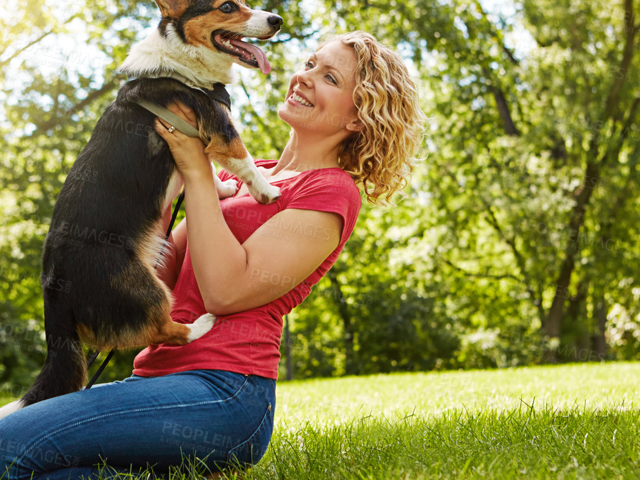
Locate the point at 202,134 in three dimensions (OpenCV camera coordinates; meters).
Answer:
(-0.45, -0.41, 2.53)

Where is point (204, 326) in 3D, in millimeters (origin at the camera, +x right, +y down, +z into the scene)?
(-422, 313, 2402)

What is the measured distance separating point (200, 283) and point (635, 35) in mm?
15674

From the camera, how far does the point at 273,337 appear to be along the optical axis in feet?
7.90

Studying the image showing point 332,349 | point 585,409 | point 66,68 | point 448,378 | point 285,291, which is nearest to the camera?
point 285,291

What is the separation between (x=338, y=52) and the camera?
2.72 meters

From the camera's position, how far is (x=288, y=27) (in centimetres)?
1320

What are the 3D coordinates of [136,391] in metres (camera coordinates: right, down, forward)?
(-0.60, 0.49, 2.13)

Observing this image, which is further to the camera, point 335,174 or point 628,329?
point 628,329

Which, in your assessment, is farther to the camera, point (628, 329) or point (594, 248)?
point (628, 329)

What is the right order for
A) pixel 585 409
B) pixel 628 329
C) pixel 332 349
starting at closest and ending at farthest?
pixel 585 409
pixel 332 349
pixel 628 329

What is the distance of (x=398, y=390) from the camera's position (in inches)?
265

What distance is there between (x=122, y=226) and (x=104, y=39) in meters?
12.2

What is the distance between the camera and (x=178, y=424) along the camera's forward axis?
2.13 meters

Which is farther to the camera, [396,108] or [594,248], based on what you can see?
[594,248]

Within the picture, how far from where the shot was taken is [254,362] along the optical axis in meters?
2.30

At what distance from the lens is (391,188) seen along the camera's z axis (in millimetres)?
2840

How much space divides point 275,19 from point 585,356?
14.8 m

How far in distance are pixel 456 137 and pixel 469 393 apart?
37.8 feet

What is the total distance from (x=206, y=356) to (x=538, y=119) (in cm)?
1355

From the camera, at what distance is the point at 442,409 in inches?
170

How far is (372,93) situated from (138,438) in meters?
1.53

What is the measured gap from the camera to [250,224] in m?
2.55
